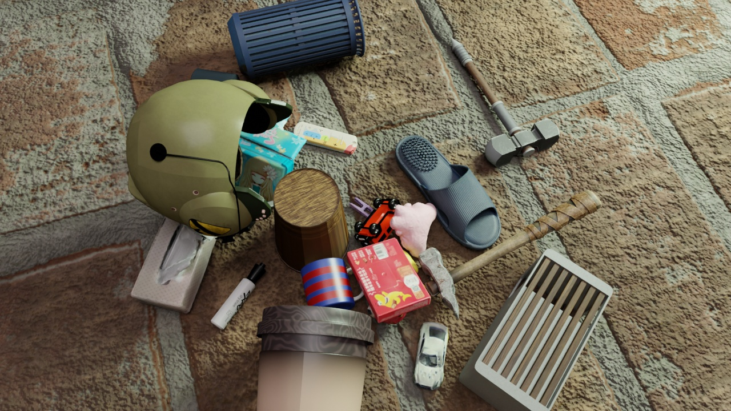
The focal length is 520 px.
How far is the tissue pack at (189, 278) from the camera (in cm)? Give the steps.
Edges: (178, 223), (144, 302)
Physical span across the view ≈ 14.3 cm
Span in the image = √((178 - 144)² + (302 - 223)²) = 86 px
Depth = focal length × physical span / span in the image = 520 × 14.3 / 86 = 86.5 cm
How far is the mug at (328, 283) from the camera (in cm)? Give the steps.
Edges: (304, 293), (363, 293)
Physical span across the view ≈ 9.7 cm
Span in the image = 363 - 304 = 59 px
Depth = focal length × physical span / span in the image = 520 × 9.7 / 59 = 85.5 cm
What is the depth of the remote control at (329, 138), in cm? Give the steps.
Edges: (293, 129), (357, 146)
Physical span across the view ≈ 12.7 cm
Span in the image = √((357 - 293)² + (146 - 129)²) = 66 px
Depth = focal length × physical span / span in the image = 520 × 12.7 / 66 = 100.1 cm
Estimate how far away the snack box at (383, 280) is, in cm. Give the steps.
Edges: (360, 247), (402, 319)
Physical span across the view ≈ 13.3 cm
Span in the image = √((402 - 360)² + (319 - 247)²) = 83 px
Depth = focal length × physical span / span in the image = 520 × 13.3 / 83 = 83.3 cm
